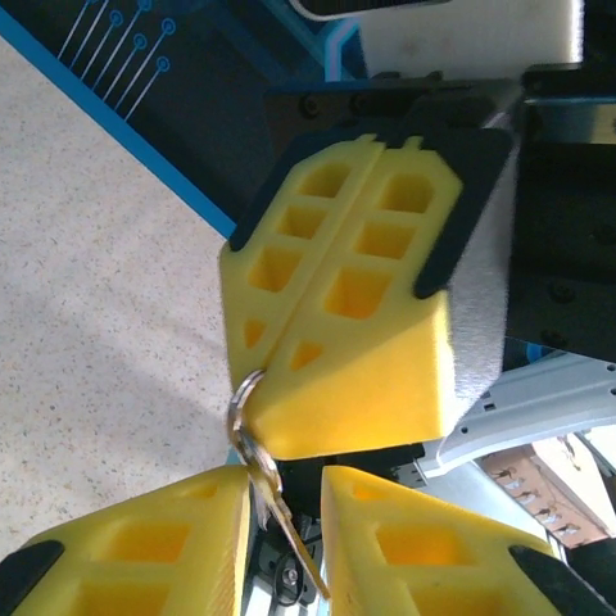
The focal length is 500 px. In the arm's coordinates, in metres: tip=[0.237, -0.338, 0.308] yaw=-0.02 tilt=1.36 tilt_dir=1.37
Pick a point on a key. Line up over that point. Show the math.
Key: at (262, 469)
Spot straight below the gripper: (285, 490)
Error right in the picture ≈ -0.008 m
Error up in the picture ≈ 0.001 m
Picture right, in the arm's axes = (cos(yaw), sin(yaw)) = (cos(-0.02), sin(-0.02)) = (1.000, -0.020)
Picture up, in the arm's axes = (-sin(yaw), cos(yaw)) = (0.020, 1.000)
Move = error right * picture right + error up * picture up = -0.008 * (1.000, -0.020) + 0.001 * (0.020, 1.000) = (-0.008, 0.001) m
Target = tip + move = (0.237, -0.338) + (-0.008, 0.001) = (0.229, -0.337) m
Distance to move = sqrt((-0.008)^2 + 0.001^2) = 0.008 m
Lined up before the move (within 0.02 m)? 0.008 < 0.02, so yes
